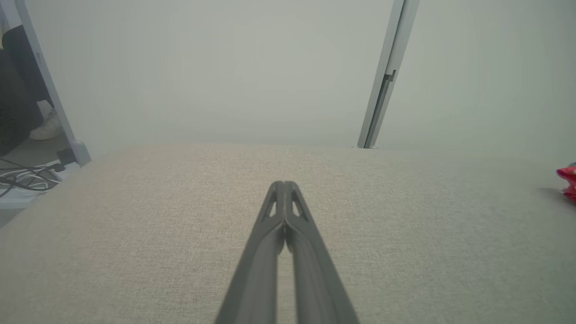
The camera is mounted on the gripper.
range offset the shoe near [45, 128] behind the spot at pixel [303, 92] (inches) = 18.1
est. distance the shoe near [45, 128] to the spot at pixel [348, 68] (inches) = 64.1
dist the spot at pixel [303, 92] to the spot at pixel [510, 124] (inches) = 31.4
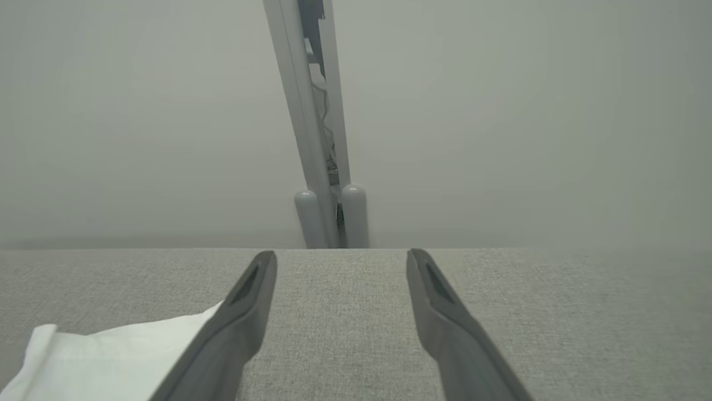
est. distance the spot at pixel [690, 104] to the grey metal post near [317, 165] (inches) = 18.0
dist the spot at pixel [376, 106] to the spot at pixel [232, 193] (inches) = 10.9
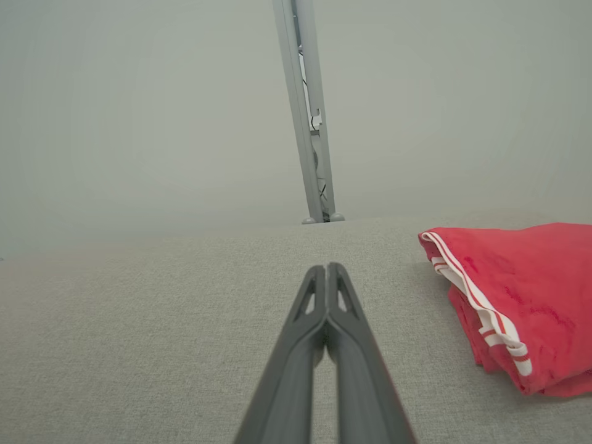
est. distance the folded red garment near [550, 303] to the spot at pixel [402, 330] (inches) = 4.6
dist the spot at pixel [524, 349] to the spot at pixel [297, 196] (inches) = 25.8
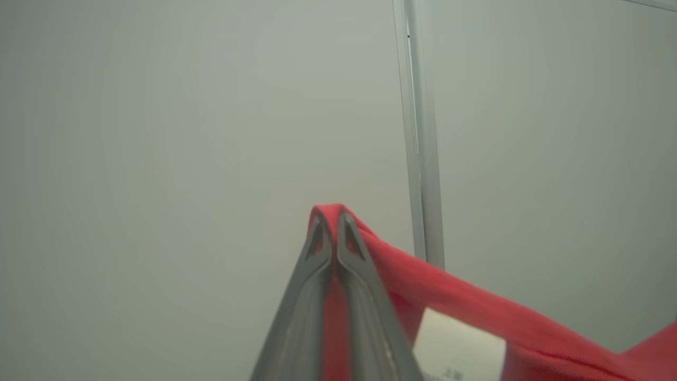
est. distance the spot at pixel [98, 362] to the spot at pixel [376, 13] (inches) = 30.3
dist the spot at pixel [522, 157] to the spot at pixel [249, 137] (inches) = 21.0
